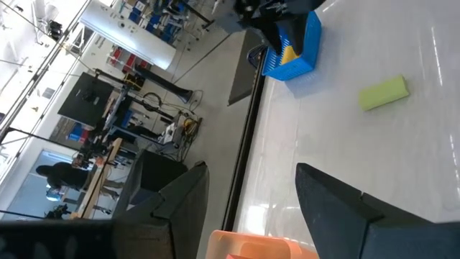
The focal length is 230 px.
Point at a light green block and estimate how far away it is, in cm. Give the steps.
Position in the image: (384, 93)
Edges: (379, 84), (386, 103)
Span in pixels = sqrt((386 - 379)^2 + (103 - 84)^2) = 20 px
True span: about 2.9 cm
Distance from the camera = focal length * true span / span in pixels = 230 * 2.9 / 20 = 33.4 cm
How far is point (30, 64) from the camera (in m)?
3.81
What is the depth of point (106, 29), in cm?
445.8
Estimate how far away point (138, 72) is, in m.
3.39
